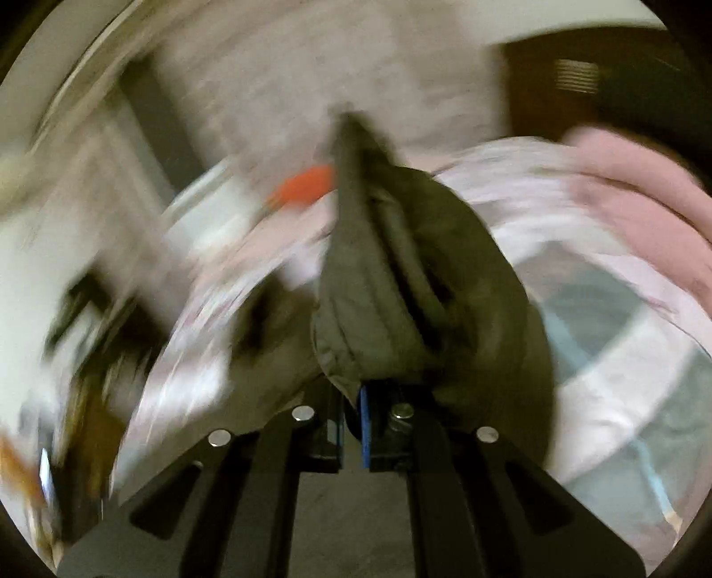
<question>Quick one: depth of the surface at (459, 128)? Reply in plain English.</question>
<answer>The surface at (459, 128) sits about 49.8 inches away.</answer>
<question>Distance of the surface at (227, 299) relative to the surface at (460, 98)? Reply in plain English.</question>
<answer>They're about 62.2 inches apart.</answer>
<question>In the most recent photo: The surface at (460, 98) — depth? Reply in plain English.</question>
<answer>That's 46.1 inches.</answer>
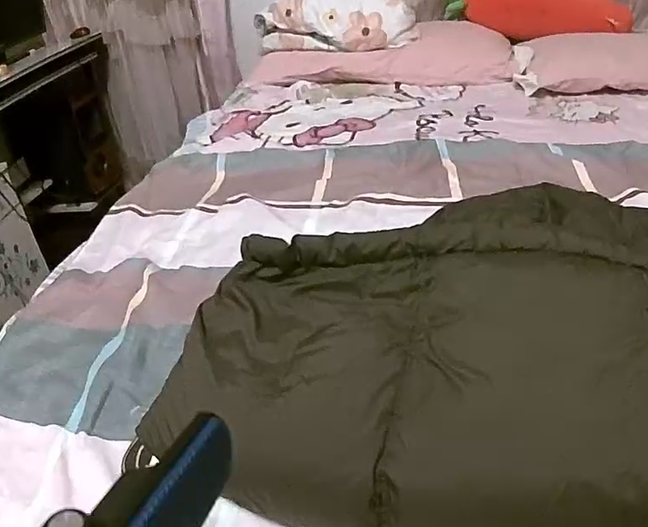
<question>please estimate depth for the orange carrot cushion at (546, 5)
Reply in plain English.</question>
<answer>It's 47.9 inches away.</answer>
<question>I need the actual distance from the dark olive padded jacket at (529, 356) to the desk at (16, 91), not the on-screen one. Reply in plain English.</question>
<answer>Roughly 66.4 inches in a straight line.</answer>
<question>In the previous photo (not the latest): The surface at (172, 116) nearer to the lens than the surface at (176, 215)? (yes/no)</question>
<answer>yes</answer>
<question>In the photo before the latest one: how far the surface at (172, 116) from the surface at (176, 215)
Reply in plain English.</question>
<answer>Estimated: 25.6 inches.</answer>
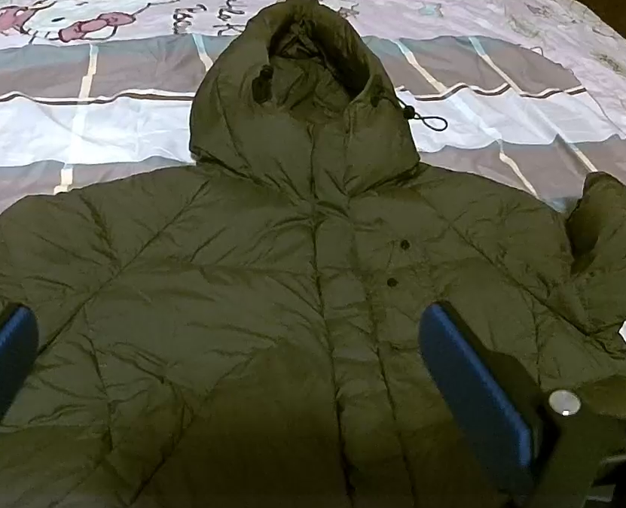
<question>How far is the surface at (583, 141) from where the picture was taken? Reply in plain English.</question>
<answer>27.7 inches or so.</answer>
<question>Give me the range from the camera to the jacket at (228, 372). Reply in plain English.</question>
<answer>The depth is 14.2 inches.</answer>
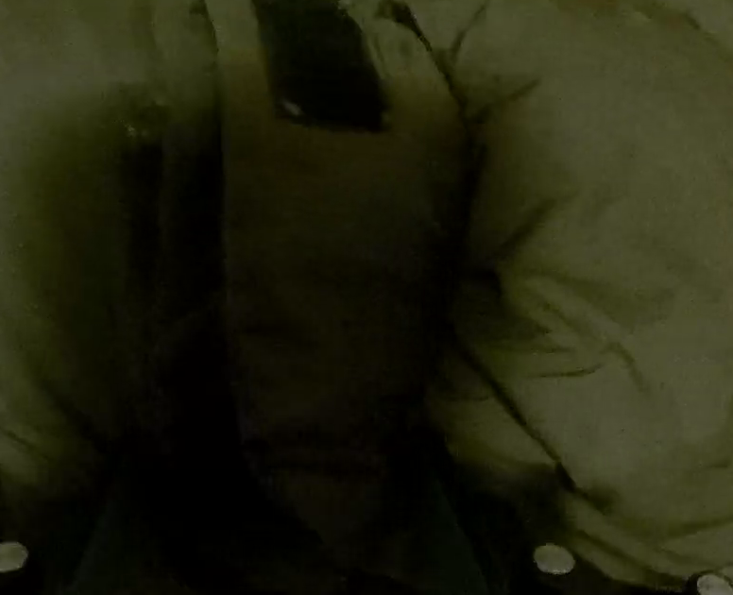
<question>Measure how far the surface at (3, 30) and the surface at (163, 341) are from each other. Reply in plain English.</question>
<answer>My estimate is 3.2 inches.</answer>
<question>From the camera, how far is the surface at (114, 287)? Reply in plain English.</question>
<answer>The surface at (114, 287) sits about 4.1 inches away.</answer>
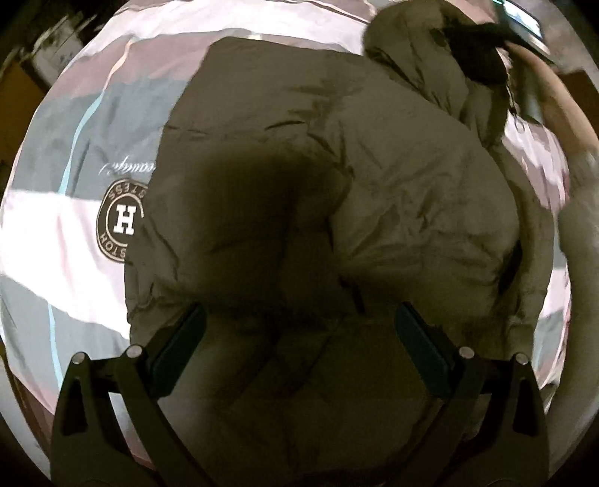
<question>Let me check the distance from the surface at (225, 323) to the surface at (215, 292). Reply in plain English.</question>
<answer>approx 1.0 inches</answer>
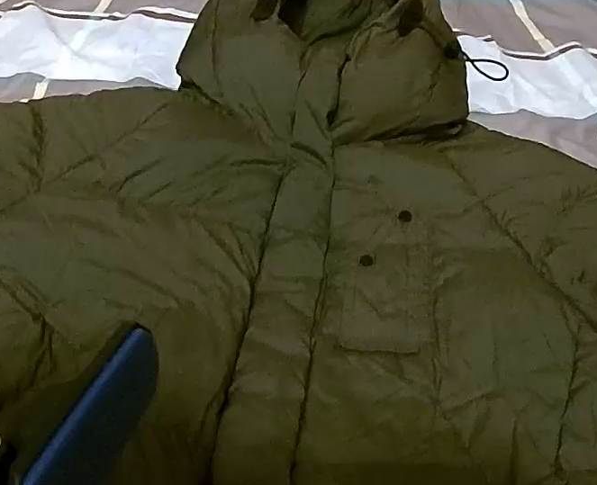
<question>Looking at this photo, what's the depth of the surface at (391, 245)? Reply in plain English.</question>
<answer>Approximately 15.6 inches.</answer>
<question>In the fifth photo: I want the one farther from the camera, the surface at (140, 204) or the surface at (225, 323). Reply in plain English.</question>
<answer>Looks like the surface at (140, 204).</answer>
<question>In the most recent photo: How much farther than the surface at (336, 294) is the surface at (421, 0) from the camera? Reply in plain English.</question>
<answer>The gap is 3.6 inches.</answer>
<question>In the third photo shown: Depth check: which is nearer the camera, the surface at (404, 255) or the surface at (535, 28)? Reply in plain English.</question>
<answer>the surface at (404, 255)</answer>
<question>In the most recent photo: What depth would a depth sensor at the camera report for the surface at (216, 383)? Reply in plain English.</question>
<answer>About 12.5 inches.</answer>
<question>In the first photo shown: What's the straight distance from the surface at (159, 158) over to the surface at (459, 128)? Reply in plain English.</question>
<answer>The distance is about 71.9 inches.</answer>
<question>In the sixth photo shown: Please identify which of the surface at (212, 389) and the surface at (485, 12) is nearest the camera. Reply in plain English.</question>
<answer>Should be the surface at (212, 389).</answer>
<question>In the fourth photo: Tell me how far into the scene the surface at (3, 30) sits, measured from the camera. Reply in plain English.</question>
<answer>About 4.0 inches from the camera.</answer>
